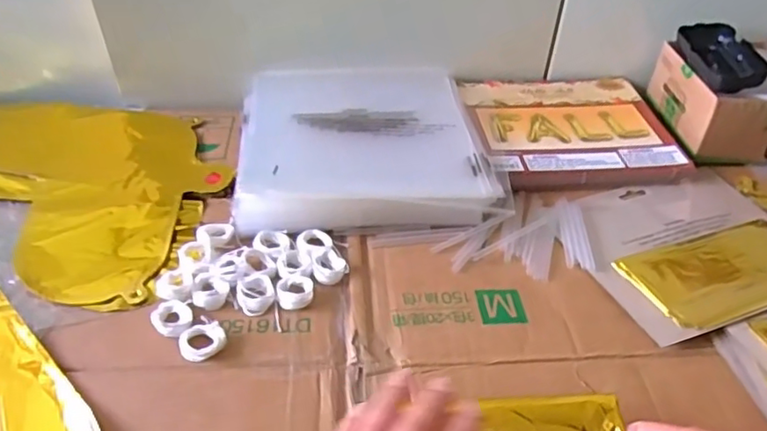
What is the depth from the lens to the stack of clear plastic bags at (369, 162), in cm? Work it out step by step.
Edges: (233, 196), (509, 183)
Real span across the line of sight ≈ 26.0 cm
Span in the image = sqrt((509 - 233)^2 + (196 - 183)^2) = 276 px
Focal length ≈ 610 px
Distance from the camera = focal length * real span / span in the image = 610 * 26.0 / 276 = 57.5 cm
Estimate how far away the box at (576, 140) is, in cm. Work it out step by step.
Edges: (458, 83), (693, 171)
Real span across the line of sight ≈ 24.9 cm
Span in the image = sqrt((693 - 458)^2 + (171 - 83)^2) = 251 px
Distance from the camera = focal length * real span / span in the image = 610 * 24.9 / 251 = 60.5 cm
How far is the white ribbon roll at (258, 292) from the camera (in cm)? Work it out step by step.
Edges: (256, 273), (256, 316)
Real span across the line of sight ≈ 3.1 cm
Span in the image = 316 - 273 = 43 px
Distance from the camera = focal length * real span / span in the image = 610 * 3.1 / 43 = 44.0 cm
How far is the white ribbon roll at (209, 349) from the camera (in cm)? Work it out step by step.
Edges: (180, 353), (224, 329)
Real span across the line of sight ≈ 3.3 cm
Span in the image = sqrt((224 - 180)^2 + (353 - 329)^2) = 50 px
Distance from the camera = focal length * real span / span in the image = 610 * 3.3 / 50 = 40.3 cm
